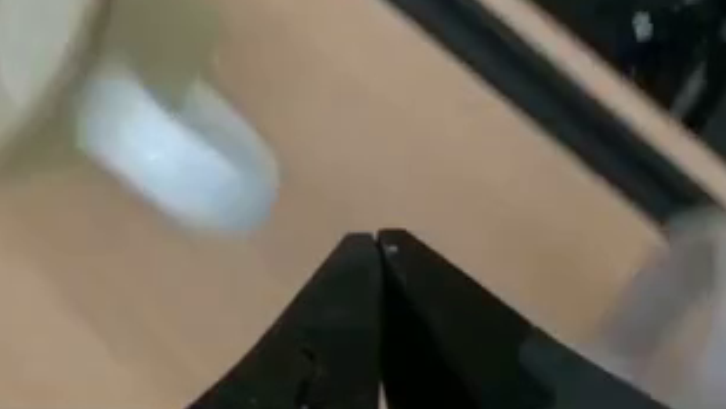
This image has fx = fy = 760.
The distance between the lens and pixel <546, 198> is 0.24 m.
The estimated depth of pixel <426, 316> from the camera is 0.08 m.
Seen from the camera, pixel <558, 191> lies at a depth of 0.24 m.
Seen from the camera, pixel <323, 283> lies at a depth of 0.09 m.
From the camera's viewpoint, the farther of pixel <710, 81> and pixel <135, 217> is pixel <710, 81>.
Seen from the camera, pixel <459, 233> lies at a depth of 0.24 m.
